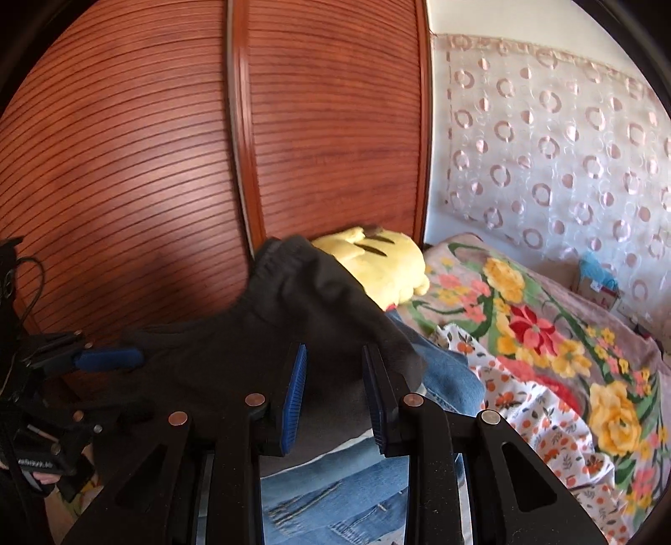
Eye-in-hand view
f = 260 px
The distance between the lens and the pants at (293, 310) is 16.6 cm.
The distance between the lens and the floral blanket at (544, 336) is 59.9 cm.
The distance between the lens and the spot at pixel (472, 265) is 87.9 cm.
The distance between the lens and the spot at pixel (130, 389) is 12.1 cm.
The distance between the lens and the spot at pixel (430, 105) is 80.1 cm.
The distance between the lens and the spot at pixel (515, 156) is 120.0 cm.
